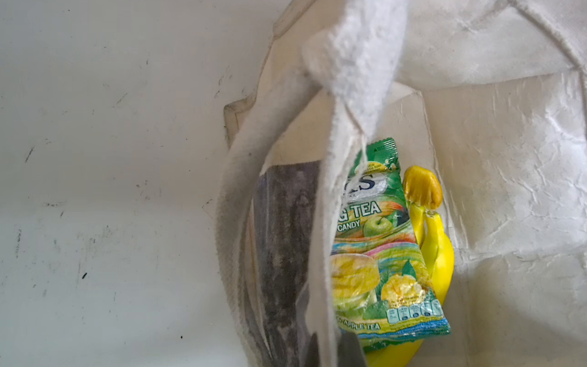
Operator: The surface at x=19, y=265 — depth in centimeters? Round it. Return JSON.
Robot: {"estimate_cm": 27}
Operator: Give me the range from the camera to the surface at x=99, y=228. Use centimeters. Round it. Return JSON.
Robot: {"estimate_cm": 29}
Operator: Depth of the surface at x=104, y=33 minus depth of the surface at x=310, y=358 in centimeters? Round it. Return JSON.
Robot: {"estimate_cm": 26}
Operator: Compute the depth of the surface at x=55, y=71 in camera coordinates. Use centimeters. Round it. Return JSON.
Robot: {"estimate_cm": 32}
